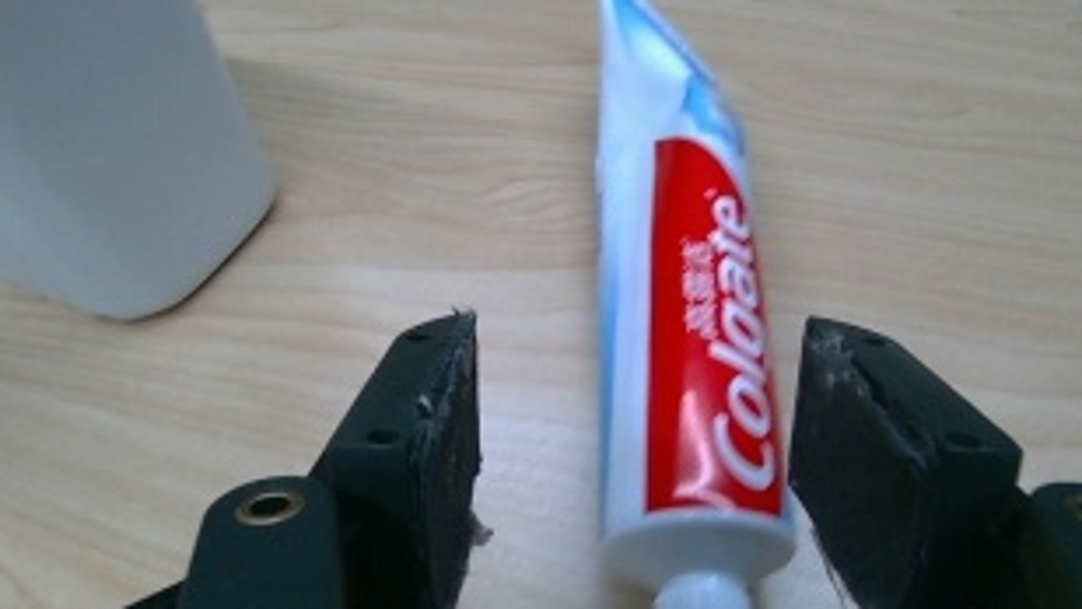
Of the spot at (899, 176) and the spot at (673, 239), the spot at (899, 176) is lower.
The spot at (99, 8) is 8.0 centimeters above the table.
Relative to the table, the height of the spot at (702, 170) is 4.1 centimeters.
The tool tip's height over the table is 6.8 centimeters.
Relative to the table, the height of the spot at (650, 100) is 3.7 centimeters.
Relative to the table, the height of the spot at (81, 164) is 5.3 centimeters.
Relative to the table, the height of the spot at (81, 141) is 5.8 centimeters.
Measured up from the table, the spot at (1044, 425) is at 0.0 centimeters.
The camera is 16.3 centimeters above the table.
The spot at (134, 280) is 1.8 centimeters above the table.
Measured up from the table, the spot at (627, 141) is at 3.3 centimeters.
